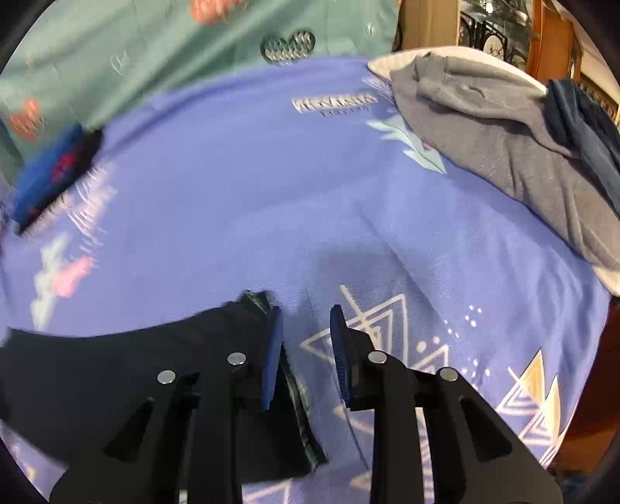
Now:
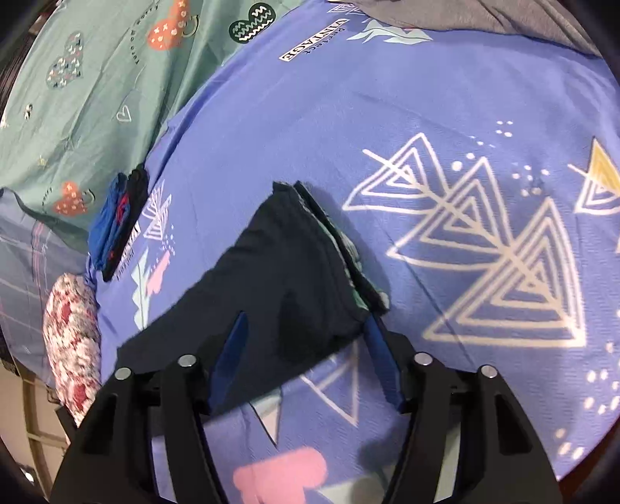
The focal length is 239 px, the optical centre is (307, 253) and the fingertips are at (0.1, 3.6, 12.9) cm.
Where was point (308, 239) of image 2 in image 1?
[261, 365]
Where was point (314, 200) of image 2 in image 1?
[279, 330]
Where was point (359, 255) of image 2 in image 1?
[309, 403]
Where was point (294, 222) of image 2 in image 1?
[251, 338]
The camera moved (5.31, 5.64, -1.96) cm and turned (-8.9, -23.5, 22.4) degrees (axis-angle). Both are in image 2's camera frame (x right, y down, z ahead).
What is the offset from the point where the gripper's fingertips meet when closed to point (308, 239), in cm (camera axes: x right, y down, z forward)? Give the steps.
Match in image 1: (261, 365)
Lens distortion: small
Corrected for the turn = (261, 365) rotated by (8.9, 23.5, -22.4) degrees = (397, 316)
Disparity in x = 397 - 308 = 89 px
Pixels from centre = 397 - 307 = 90 px
Depth = (focal length * move right - pixels from centre * move ahead) / disparity = (239 * 5.31 - 90 * (-1.96)) / 89 = (1269.09 - (-176.4)) / 89 = 1445.49 / 89 = 16.2 cm
Right of the camera = (x - centre x) * depth / focal length = (308 - 307) * 16.2 / 239 = 0.1 cm
Down from the camera = (y - centre y) * depth / focal length = (239 - 253) * 16.2 / 239 = -0.9 cm
From the fingertips = (right, down, depth) - fingertips = (0.1, -0.9, 16.2) - (0.1, 3.6, 12.9) = (0.0, -4.5, 3.3) cm
Would the fingertips close on that exact spot? no
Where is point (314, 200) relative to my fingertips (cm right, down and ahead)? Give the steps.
Match in image 1: (279, 330)
Lens distortion: small
Corrected for the turn = (279, 330) rotated by (8.9, 23.5, -22.4) degrees = (402, 280)
Disparity in x = 402 - 314 = 88 px
Pixels from centre = 402 - 307 = 95 px
Depth = (focal length * move right - pixels from centre * move ahead) / disparity = (239 * 5.31 - 95 * (-1.96)) / 88 = (1269.09 - (-186.2)) / 88 = 1455.29 / 88 = 16.5 cm
Right of the camera = (x - centre x) * depth / focal length = (314 - 307) * 16.5 / 239 = 0.5 cm
Down from the camera = (y - centre y) * depth / focal length = (200 - 253) * 16.5 / 239 = -3.7 cm
From the fingertips = (right, down, depth) - fingertips = (0.5, -3.7, 16.5) - (0.1, 3.6, 12.9) = (0.4, -7.3, 3.6) cm
Would the fingertips close on that exact spot? no
